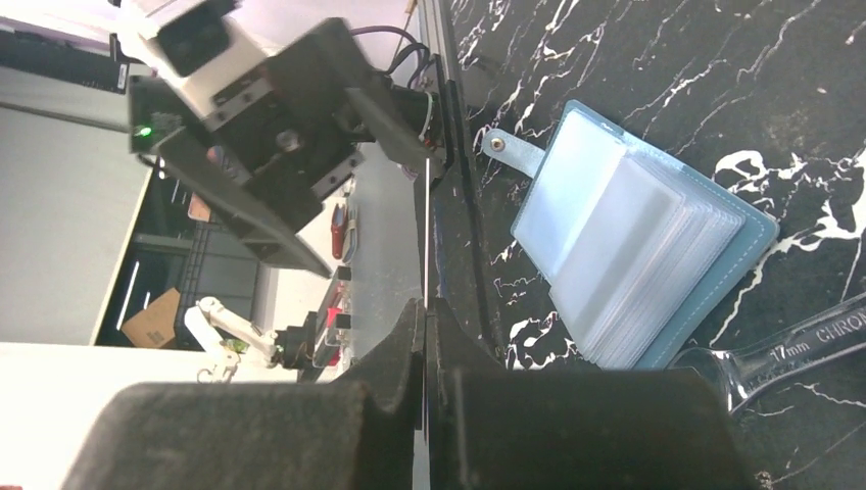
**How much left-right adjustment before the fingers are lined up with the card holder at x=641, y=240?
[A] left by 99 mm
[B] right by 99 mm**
[B] right by 99 mm

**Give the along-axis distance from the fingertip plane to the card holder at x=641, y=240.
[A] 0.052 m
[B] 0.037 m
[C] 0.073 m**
[A] 0.052 m

